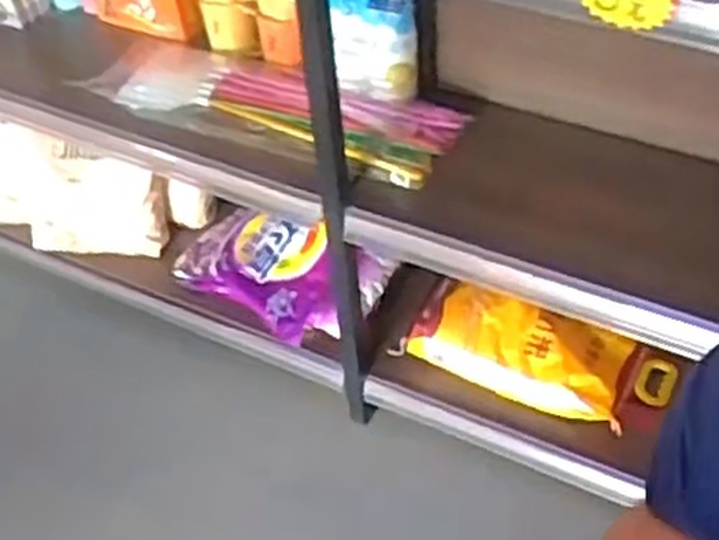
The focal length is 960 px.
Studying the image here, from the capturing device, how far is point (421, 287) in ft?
5.046

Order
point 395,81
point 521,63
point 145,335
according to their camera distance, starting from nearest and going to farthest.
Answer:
point 521,63, point 395,81, point 145,335

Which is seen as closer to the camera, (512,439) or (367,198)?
(367,198)

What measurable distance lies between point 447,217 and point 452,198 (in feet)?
0.100

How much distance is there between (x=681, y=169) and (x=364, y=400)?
2.036 ft

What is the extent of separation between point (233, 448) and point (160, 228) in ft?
1.483

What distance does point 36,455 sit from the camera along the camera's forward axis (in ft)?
4.907

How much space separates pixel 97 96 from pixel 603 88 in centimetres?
76.3

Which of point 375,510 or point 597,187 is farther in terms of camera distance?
point 375,510

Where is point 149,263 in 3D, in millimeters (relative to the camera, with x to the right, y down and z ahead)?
(-380, -11, 1756)

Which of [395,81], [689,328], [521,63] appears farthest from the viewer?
[395,81]

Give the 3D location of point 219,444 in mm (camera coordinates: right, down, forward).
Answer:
(-225, 281, 1547)

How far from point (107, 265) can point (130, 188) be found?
6.01 inches

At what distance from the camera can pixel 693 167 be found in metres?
1.306

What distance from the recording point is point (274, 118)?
1.424 metres

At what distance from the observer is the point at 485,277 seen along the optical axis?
126.2cm

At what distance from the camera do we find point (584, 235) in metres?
1.311

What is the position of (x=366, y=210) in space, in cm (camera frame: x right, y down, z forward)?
(1.0, -8.0, 130.0)

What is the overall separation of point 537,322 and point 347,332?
0.312 metres

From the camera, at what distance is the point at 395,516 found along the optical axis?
4.967ft

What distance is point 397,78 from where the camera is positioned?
1423mm

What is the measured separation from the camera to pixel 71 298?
5.615 feet

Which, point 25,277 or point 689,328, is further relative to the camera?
point 25,277
